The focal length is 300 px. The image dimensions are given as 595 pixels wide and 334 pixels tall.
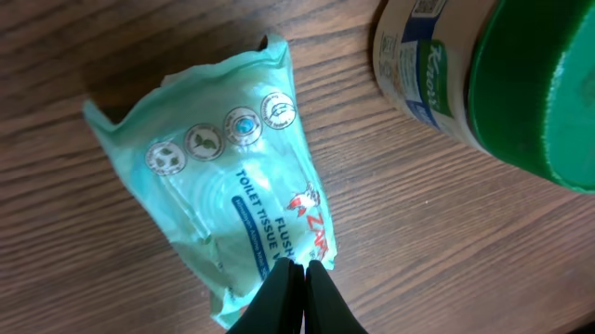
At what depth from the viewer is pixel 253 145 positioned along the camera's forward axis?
106 millimetres

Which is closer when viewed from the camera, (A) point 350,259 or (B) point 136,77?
(B) point 136,77

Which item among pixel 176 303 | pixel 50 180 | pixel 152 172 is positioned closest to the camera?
pixel 152 172

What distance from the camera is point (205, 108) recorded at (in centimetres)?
10.0

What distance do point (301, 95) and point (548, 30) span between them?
89 mm

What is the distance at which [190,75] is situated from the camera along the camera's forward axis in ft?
0.33

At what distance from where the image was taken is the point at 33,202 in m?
0.13

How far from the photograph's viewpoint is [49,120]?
0.379ft

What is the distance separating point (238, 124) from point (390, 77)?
0.213 ft

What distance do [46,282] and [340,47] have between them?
17.8 cm

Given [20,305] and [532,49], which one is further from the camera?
[20,305]

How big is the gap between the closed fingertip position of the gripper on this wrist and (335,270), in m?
0.10

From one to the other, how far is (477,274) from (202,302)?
0.664 ft

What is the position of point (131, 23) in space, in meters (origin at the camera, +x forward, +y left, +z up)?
(0.109, 0.061, 0.053)

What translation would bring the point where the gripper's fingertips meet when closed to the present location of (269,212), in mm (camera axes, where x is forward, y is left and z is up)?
(21, 11, 16)

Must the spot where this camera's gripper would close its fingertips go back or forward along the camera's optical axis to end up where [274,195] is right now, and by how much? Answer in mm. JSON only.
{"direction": "forward", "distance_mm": 19}

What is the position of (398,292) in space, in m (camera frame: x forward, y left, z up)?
(0.217, -0.072, -0.090)

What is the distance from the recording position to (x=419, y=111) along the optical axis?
11.4cm

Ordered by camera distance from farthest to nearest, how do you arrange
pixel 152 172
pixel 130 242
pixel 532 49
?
1. pixel 130 242
2. pixel 152 172
3. pixel 532 49

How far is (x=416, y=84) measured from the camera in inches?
4.16

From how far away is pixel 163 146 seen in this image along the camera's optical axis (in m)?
0.10

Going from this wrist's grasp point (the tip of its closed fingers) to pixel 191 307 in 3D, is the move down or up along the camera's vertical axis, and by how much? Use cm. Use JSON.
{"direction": "down", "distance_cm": 4.8}

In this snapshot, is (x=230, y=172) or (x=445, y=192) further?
(x=445, y=192)

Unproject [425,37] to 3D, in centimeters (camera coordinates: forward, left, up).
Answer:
(9.8, -4.1, 4.3)

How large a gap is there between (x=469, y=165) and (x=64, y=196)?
0.21 meters

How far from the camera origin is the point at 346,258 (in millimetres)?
189
